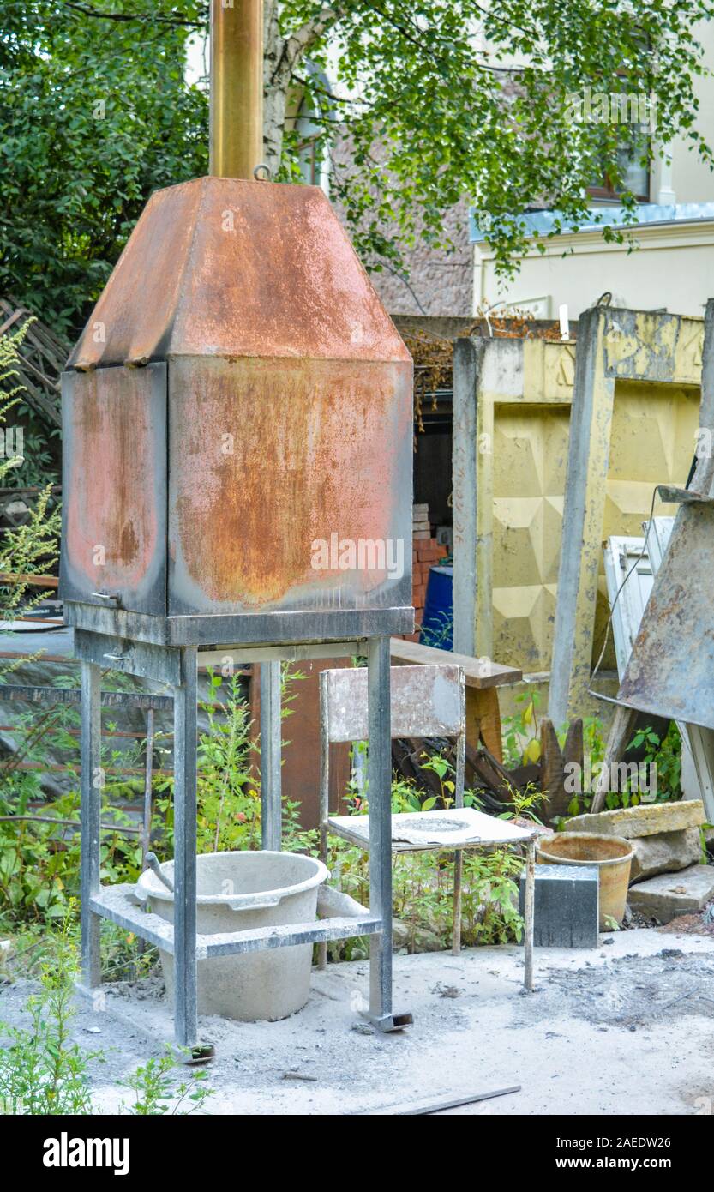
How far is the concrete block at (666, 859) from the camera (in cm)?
621.9
